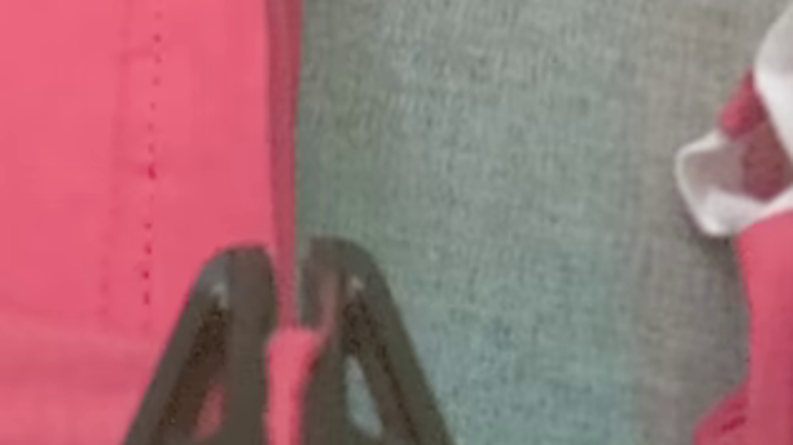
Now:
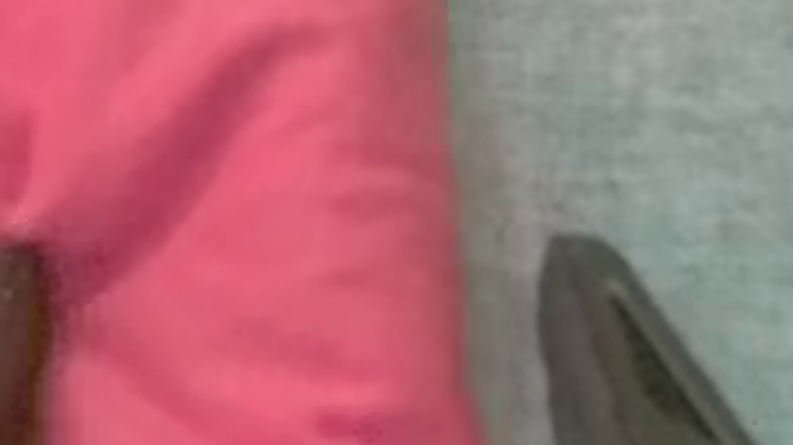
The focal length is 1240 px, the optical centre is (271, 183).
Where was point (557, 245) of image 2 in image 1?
moved
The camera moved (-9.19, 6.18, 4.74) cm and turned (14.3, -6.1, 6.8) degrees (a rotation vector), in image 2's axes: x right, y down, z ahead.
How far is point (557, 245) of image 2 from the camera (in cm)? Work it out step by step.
Match in image 1: it moved, so can't triangulate
Depth ≈ 9.6 cm
